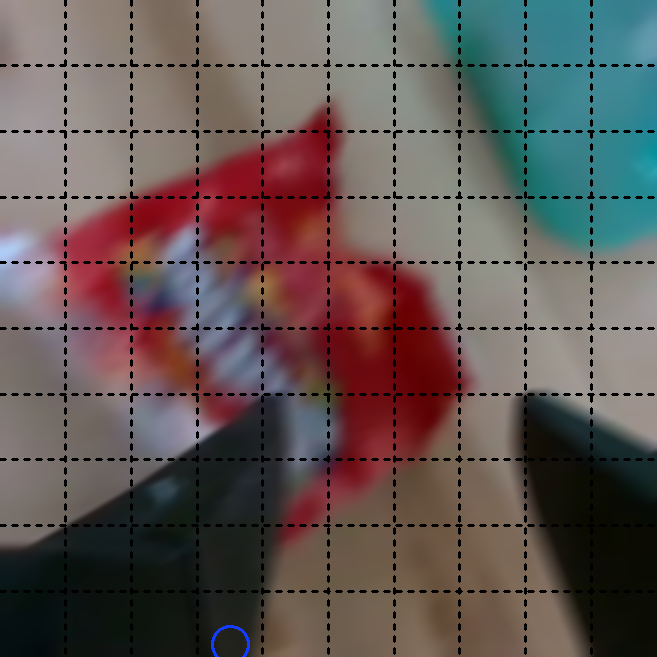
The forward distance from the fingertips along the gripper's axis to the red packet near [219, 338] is 19mm.
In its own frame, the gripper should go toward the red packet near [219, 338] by 40mm to the left and 10mm up.
